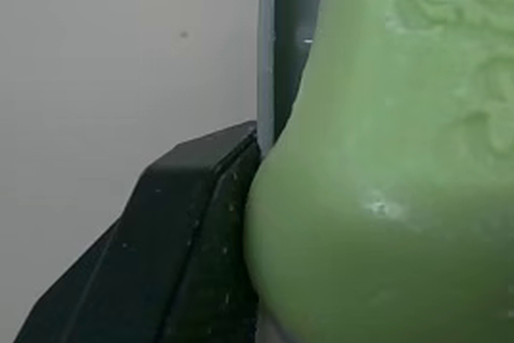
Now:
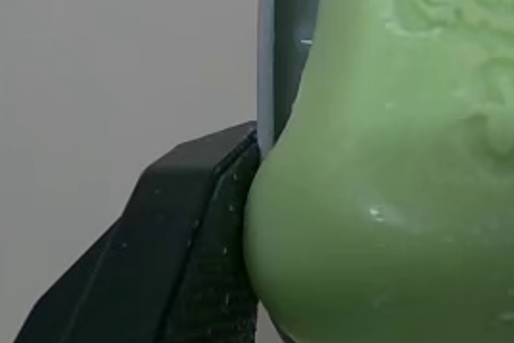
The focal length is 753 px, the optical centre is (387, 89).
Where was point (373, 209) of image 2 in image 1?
moved
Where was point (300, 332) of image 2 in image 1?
on the gripper
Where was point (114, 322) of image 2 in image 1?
on the gripper
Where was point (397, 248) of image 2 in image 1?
moved
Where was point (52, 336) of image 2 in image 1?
on the gripper
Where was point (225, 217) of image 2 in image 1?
on the gripper
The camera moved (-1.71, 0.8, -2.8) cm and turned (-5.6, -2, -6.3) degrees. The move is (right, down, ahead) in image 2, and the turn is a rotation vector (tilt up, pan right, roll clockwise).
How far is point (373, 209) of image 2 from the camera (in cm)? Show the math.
Match in image 1: it moved, so can't triangulate
Estimated depth ≈ 7.0 cm
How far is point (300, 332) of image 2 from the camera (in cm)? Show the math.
Match in image 1: it moves with the camera, so can't triangulate
Estimated depth ≈ 7.4 cm
